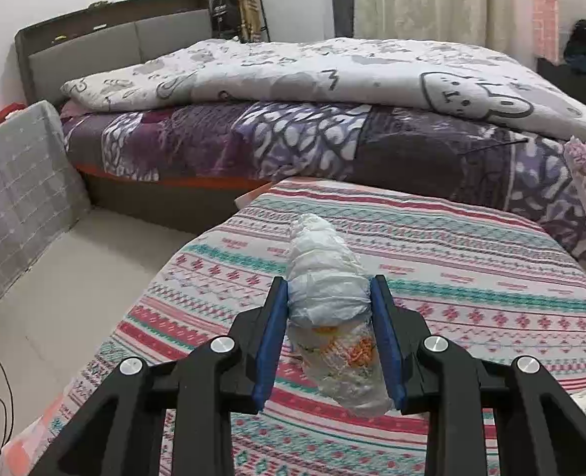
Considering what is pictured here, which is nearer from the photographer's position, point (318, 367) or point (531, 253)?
point (318, 367)

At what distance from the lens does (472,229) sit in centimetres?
37.3

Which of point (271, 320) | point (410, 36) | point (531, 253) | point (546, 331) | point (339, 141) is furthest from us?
point (410, 36)

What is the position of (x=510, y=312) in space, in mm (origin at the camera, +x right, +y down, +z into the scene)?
(228, 86, 265)

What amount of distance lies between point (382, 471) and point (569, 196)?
18.85 inches

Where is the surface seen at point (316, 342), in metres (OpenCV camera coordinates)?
(0.008, 0.038, 0.109)

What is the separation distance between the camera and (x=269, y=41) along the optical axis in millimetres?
2361

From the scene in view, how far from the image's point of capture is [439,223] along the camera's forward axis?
1.270 ft

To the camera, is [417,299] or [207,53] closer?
[417,299]

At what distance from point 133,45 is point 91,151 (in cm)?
100.0

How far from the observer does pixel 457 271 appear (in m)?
0.321

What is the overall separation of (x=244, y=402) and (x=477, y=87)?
1.921 ft

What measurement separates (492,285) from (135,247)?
0.930 meters

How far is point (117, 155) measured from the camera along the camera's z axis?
808mm

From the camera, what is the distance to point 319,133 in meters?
0.526

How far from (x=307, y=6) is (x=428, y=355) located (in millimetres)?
2812

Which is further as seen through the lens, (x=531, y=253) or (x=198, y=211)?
(x=198, y=211)

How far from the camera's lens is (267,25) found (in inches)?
90.04

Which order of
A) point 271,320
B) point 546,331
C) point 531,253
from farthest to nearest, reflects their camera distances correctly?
point 531,253 > point 546,331 > point 271,320

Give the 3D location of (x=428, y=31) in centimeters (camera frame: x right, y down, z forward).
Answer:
(98.6, -155.3, 179.1)

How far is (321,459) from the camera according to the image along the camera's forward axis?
204 millimetres

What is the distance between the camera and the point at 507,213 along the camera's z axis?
394 millimetres

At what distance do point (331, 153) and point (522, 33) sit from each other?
2246 millimetres
